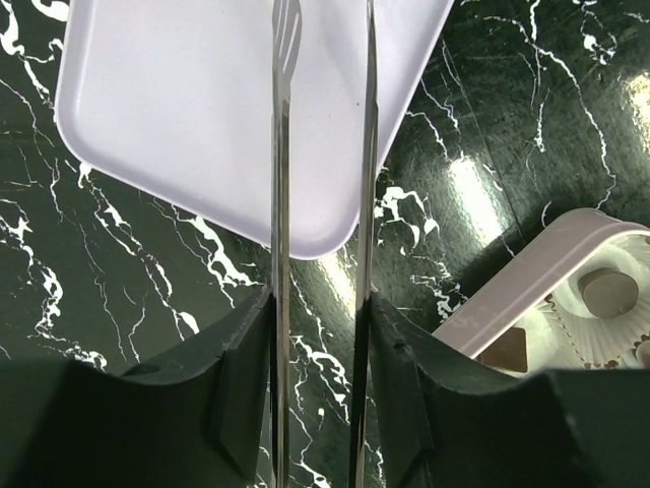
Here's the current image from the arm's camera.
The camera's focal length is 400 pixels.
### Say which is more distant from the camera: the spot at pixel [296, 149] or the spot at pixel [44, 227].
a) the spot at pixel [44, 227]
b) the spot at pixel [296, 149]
a

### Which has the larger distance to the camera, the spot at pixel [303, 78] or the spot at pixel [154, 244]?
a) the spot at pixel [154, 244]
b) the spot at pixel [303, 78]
a

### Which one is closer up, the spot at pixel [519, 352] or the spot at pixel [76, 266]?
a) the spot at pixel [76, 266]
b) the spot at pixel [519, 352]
b

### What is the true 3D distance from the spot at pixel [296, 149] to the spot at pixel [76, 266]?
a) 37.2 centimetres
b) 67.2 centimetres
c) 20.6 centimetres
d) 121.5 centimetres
c

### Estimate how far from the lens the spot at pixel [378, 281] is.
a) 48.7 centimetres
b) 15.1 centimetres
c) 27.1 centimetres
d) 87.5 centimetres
c

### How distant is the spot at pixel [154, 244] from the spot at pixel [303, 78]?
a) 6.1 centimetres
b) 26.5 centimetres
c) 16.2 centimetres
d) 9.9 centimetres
c

